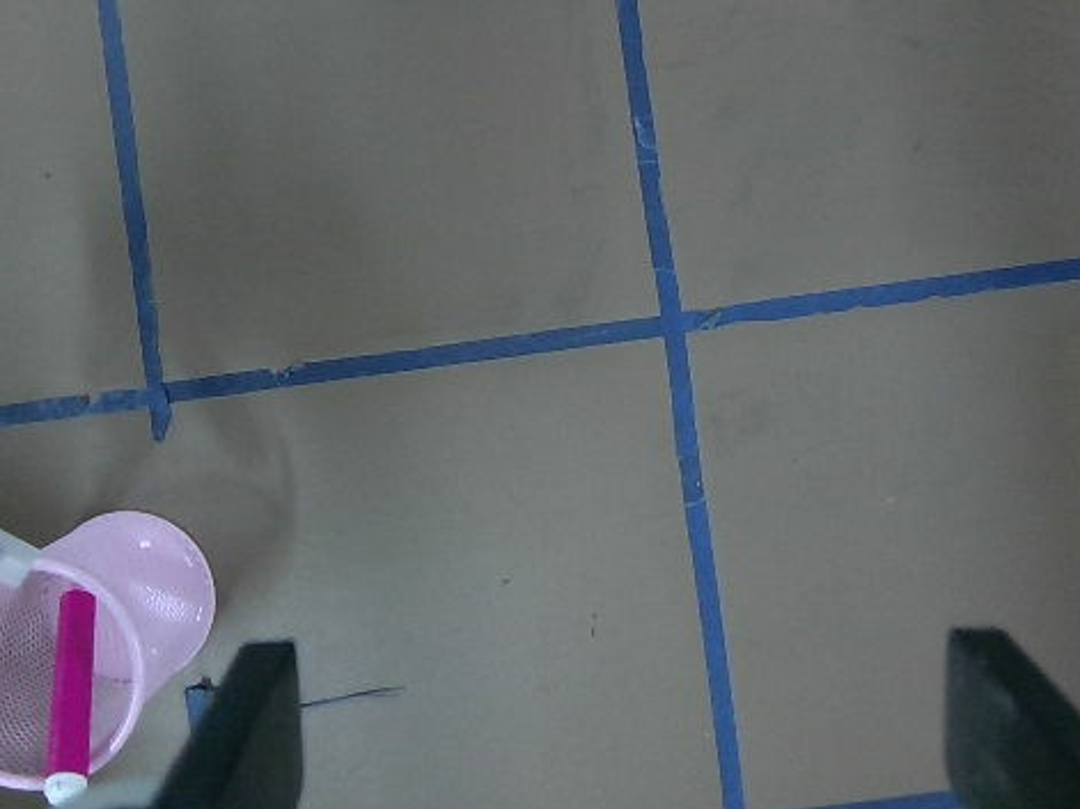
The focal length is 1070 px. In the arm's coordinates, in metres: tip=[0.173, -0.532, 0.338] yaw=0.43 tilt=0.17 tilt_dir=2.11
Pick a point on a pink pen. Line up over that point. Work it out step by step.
Pink pen: at (76, 608)
Going straight down, the gripper lands at: (580, 437)
Gap right in the image ~ -0.212 m
Gap up in the image ~ -0.060 m
Image right, in the arm's axes = (cos(yaw), sin(yaw)) = (cos(0.43), sin(0.43)) = (0.909, 0.417)
Image up, in the arm's axes = (-sin(yaw), cos(yaw)) = (-0.417, 0.909)
Move = gap right * image right + gap up * image up = -0.212 * (0.909, 0.417) + (-0.060) * (-0.417, 0.909) = (-0.168, -0.143) m
New position = tip + move = (0.173, -0.532) + (-0.168, -0.143) = (0.005, -0.675) m
Length of the move = sqrt((-0.168)**2 + (-0.143)**2) = 0.221 m
Already lined up (within 0.02 m)? 0.221 >= 0.02, so no
